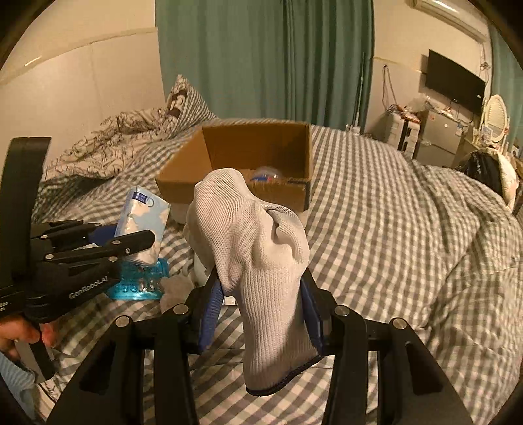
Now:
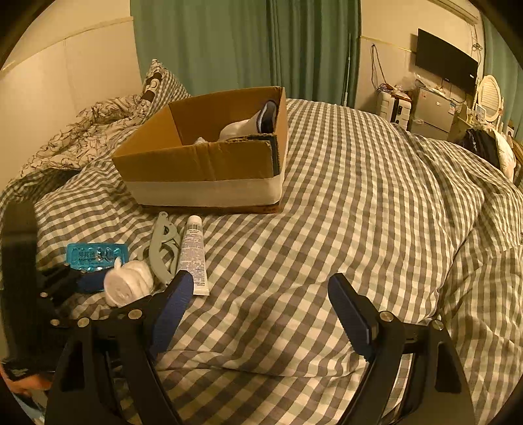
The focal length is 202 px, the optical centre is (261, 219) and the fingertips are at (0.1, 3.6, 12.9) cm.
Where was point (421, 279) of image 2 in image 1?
[415, 296]
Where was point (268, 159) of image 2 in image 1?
[301, 199]
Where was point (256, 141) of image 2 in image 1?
[294, 185]
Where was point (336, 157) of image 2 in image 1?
[351, 190]
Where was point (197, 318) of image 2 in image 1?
[240, 323]
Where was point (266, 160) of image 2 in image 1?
[300, 199]
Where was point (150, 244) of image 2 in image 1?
[194, 261]
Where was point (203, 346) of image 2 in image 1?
[244, 345]
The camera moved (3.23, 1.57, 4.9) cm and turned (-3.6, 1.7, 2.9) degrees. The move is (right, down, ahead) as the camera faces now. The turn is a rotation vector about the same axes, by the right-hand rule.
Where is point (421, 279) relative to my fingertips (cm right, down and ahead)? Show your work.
In image 1: (415, 296)
Lens distortion: too large to triangulate
Depth by eye ≈ 16.6 cm
Right of the camera ≈ 17.9 cm
Down from the camera ≈ 6.7 cm
From the fingertips = (right, down, depth) - fingertips = (17.9, 6.7, 16.6) - (0.1, 3.6, 12.9) = (17.8, 3.1, 3.7) cm
If I closed now, would that point be between the fingertips? no
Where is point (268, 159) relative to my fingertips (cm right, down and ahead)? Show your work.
In image 1: (301, 199)
Lens distortion: small
Without the rotation = (301, 199) rotated by (3.6, -1.7, -2.9) degrees = (294, 184)
Shift in x = 294 - 268 = 26 px
Pixels from centre = 294 - 261 = 33 px
Depth = (focal length · move right - pixels from centre · move ahead) / shift = (202 · 3.23 - 33 · 4.9) / 26 = (652.46 - 161.7) / 26 = 490.76 / 26 = 18.9 cm
Right of the camera ≈ 0.7 cm
Down from the camera ≈ -5.8 cm
From the fingertips = (right, down, depth) - fingertips = (0.7, -5.8, 18.9) - (0.1, 3.6, 12.9) = (0.6, -9.4, 6.0) cm
If I closed now, would that point be between the fingertips? no
